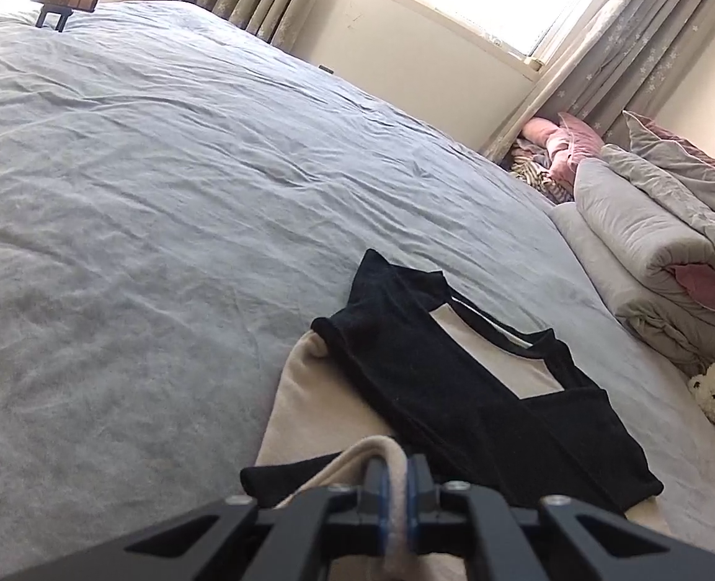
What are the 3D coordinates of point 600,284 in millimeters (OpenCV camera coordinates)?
(512, -26, 889)

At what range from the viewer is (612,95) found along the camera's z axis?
213.5 cm

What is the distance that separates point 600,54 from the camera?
200.2cm

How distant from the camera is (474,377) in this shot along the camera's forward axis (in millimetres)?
354

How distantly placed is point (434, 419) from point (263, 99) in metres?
0.699

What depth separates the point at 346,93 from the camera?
4.191 feet

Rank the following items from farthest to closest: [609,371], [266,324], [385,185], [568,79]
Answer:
[568,79]
[385,185]
[609,371]
[266,324]

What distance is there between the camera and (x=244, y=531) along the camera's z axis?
8.1cm

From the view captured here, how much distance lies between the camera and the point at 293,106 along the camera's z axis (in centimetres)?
83.9

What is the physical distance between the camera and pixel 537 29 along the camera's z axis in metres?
2.255

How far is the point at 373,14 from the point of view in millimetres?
2229

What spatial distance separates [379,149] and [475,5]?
2.027 metres

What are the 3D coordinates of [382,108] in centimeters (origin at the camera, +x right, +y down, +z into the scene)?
(6.9, -55.9, 133.9)

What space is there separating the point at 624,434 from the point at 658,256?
1.637ft

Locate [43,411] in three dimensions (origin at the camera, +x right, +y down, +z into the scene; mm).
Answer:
(-151, 51, 178)

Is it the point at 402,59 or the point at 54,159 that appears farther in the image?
the point at 402,59

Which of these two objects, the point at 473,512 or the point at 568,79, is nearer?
the point at 473,512

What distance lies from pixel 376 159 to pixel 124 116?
0.459 metres

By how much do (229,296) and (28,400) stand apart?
0.524ft

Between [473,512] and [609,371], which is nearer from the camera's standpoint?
[473,512]

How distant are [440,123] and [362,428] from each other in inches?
97.15

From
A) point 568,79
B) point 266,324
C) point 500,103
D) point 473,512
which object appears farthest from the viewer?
point 500,103

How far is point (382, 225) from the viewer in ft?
1.837
